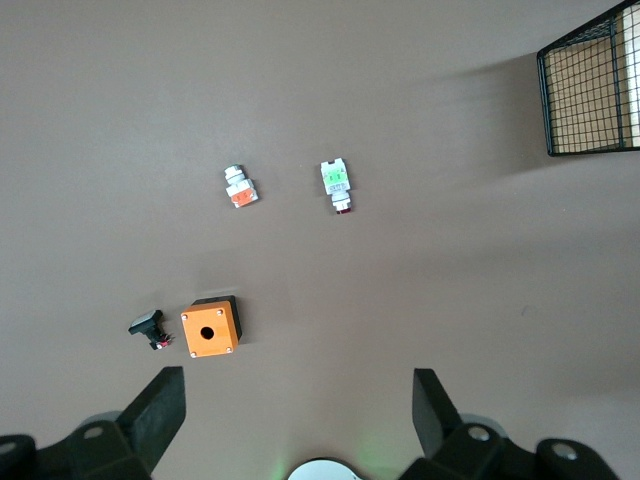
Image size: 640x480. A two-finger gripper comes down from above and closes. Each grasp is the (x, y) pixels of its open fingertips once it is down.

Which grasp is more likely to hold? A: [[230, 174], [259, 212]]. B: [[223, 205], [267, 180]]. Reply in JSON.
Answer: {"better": "B", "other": "finger_hits_object"}

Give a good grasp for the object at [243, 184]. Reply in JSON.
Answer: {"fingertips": [[224, 191], [258, 178]]}

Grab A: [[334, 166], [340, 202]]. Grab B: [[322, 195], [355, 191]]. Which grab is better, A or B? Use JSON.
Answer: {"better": "B", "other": "too_narrow"}

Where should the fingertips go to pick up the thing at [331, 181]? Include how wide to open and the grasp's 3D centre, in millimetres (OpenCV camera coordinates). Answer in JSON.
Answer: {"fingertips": [[320, 189], [354, 180]], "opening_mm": 56, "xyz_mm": [23, -94, 617]}

